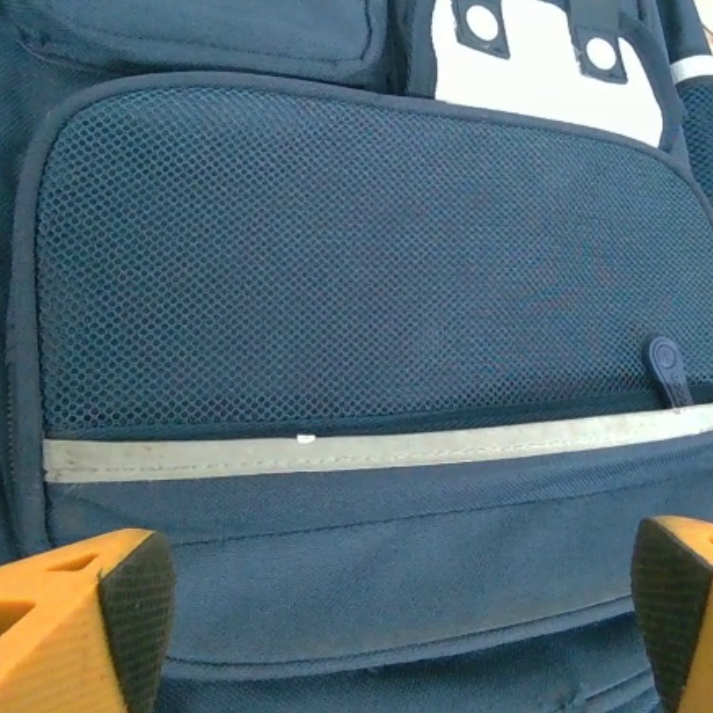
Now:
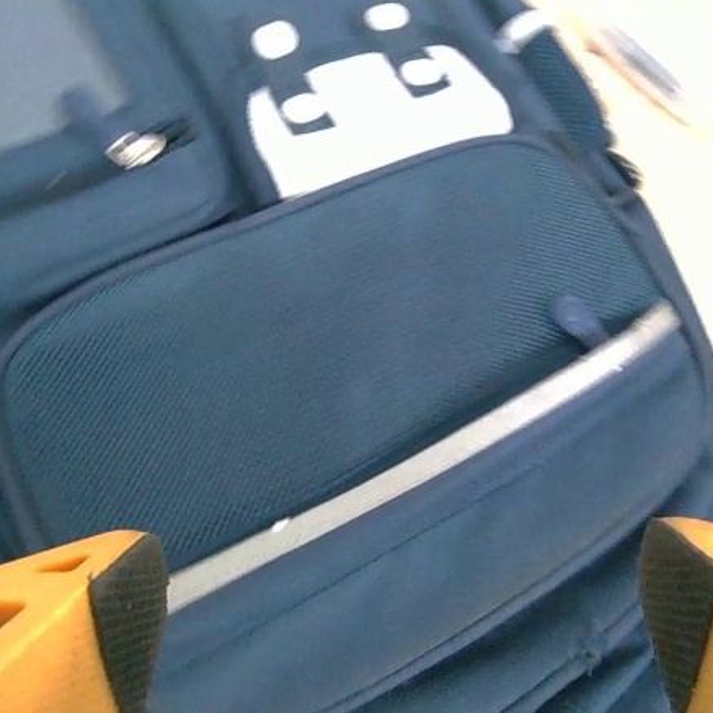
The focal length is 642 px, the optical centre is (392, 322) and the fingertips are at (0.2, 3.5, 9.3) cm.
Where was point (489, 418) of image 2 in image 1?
[564, 425]
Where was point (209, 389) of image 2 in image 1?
[282, 255]
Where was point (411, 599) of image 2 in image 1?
[410, 580]
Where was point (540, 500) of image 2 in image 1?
[572, 533]
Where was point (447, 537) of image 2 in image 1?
[468, 530]
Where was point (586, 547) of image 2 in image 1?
[605, 602]
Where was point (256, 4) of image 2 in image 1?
out of view
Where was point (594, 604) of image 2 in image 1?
[585, 665]
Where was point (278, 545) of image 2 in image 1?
[293, 460]
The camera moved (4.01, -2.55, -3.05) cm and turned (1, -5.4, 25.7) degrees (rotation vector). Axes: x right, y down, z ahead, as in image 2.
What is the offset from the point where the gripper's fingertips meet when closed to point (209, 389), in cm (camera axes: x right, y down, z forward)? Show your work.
In image 1: (282, 255)
Lens distortion: small
Without the rotation = (282, 255) rotated by (-1, 5.4, -25.7) degrees = (326, 307)
Disparity in x = 326 − 209 = 117 px
Pixels from centre = 326 − 392 = -66 px
Depth = (focal length × move right − pixels from centre × move ahead) ÷ disparity = (642 × 4.01 − (-66) × (-3.05)) ÷ 117 = (2574.42 − 201.3) ÷ 117 = 2373.12 ÷ 117 = 20.3 cm
Right of the camera = (x − centre x) × depth ÷ focal length = (209 − 392) × 20.3 ÷ 642 = -5.8 cm
Down from the camera = (y − centre y) × depth ÷ focal length = (389 − 322) × 20.3 ÷ 642 = 2.1 cm
From the fingertips = (right, down, depth) − fingertips = (-5.8, 2.1, 20.3) − (0.2, 3.5, 9.3) = (-6.0, -1.4, 11.0) cm
Is that point where the fingertips would close? no
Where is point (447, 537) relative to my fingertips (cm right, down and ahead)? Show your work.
In image 1: (468, 530)
Lens distortion: small
Without the rotation = (468, 530) rotated by (-1, 5.4, -25.7) degrees = (617, 478)
Disparity in x = 617 − 447 = 170 px
Pixels from centre = 617 − 392 = 225 px
Depth = (focal length × move right − pixels from centre × move ahead) ÷ disparity = (642 × 4.01 − 225 × (-3.05)) ÷ 170 = (2574.42 − (-686.25)) ÷ 170 = 3260.67 ÷ 170 = 19.2 cm
Right of the camera = (x − centre x) × depth ÷ focal length = (447 − 392) × 19.2 ÷ 642 = 1.6 cm
Down from the camera = (y − centre y) × depth ÷ focal length = (537 − 322) × 19.2 ÷ 642 = 6.4 cm
From the fingertips = (right, down, depth) − fingertips = (1.6, 6.4, 19.2) − (0.2, 3.5, 9.3) = (1.4, 2.9, 9.9) cm
Is that point where the fingertips would close? no
